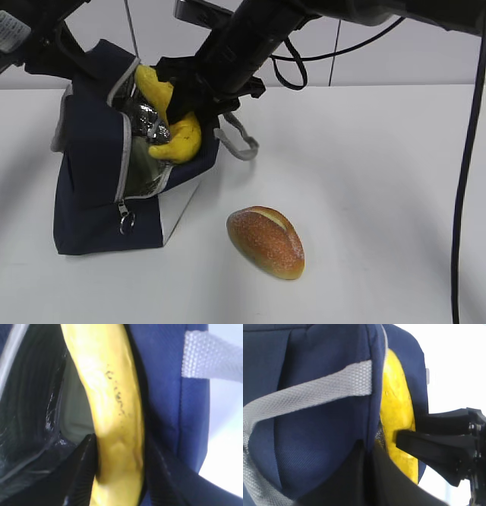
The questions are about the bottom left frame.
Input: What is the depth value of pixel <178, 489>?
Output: 6.4 centimeters
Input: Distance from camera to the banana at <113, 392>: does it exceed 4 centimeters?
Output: Yes
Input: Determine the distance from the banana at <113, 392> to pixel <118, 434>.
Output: 2.2 centimeters
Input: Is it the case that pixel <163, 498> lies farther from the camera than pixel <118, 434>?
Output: No
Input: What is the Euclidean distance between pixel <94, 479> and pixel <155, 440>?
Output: 4.1 centimeters
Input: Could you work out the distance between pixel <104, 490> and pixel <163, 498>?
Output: 3.8 centimeters
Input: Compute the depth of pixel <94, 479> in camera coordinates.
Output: 10.7 centimeters
